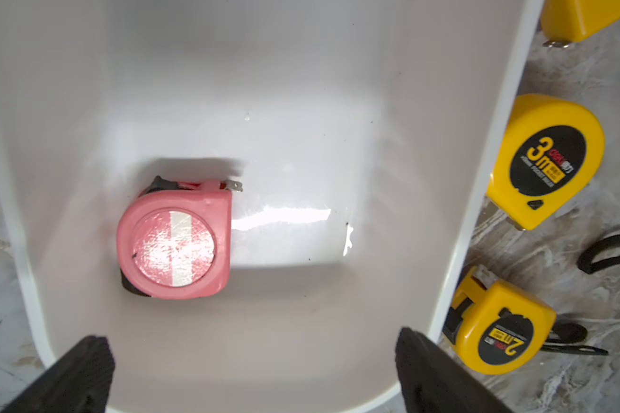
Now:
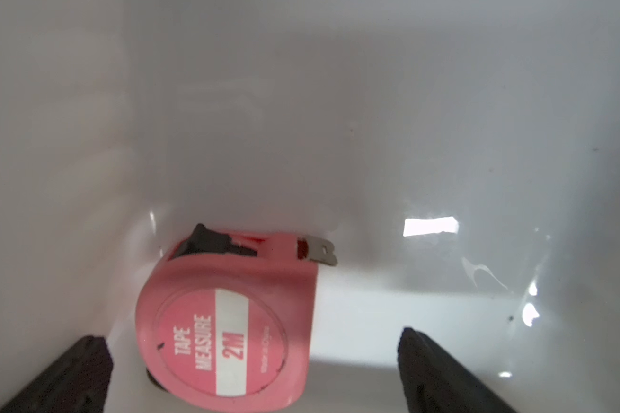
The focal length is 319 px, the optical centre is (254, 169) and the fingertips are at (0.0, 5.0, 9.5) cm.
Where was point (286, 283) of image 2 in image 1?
[213, 202]
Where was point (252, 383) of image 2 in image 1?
[195, 274]
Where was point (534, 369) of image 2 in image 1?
[362, 246]
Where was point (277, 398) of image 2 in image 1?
[212, 284]
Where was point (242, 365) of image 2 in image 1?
[188, 262]
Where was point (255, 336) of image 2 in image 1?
[195, 240]
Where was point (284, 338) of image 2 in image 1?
[213, 240]
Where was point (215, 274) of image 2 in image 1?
[168, 203]
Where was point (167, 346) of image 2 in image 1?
[139, 255]
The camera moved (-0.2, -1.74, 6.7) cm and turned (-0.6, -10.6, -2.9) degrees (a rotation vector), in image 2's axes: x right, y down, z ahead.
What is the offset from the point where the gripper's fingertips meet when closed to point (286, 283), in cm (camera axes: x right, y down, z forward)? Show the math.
Same point in image 1: (213, 202)
Lens distortion: small
With the camera's turn undone = (213, 202) rotated by (0.6, 10.6, 2.9) degrees = (271, 198)
Parallax in y = 198 - 283 = -85 px
Pixels from centre = 198 - 169 = 29 px
Depth = (focal length · move down - pixels from centre · move ahead) / parallax = (319 · (-1.74) - 29 · 6.7) / (-85) = (-555.06 - 194.3) / (-85) = -749.36 / (-85) = 8.8 cm
Right of the camera ≈ 0.9 cm
Down from the camera ≈ 2.9 cm
From the fingertips = (right, down, depth) - fingertips = (0.9, 2.9, 8.8) - (0.0, 5.0, 9.5) = (0.9, -2.1, -0.7) cm
Would closing now pinch that exact spot? no
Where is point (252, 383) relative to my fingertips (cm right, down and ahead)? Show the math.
Same point in image 1: (195, 274)
Lens distortion: small
With the camera's turn undone = (195, 274) rotated by (0.6, 10.6, 2.9) degrees = (250, 267)
Parallax in y = 267 - 383 = -116 px
Pixels from centre = 267 - 169 = 98 px
Depth = (focal length · move down - pixels from centre · move ahead) / parallax = (319 · (-1.74) - 98 · 6.7) / (-116) = (-555.06 - 656.6) / (-116) = -1211.66 / (-116) = 10.4 cm
Right of the camera ≈ -0.1 cm
Down from the camera ≈ 6.5 cm
From the fingertips = (right, down, depth) - fingertips = (-0.1, 6.5, 10.4) - (0.0, 5.0, 9.5) = (-0.1, 1.5, 0.9) cm
Would closing now pinch that exact spot? maybe
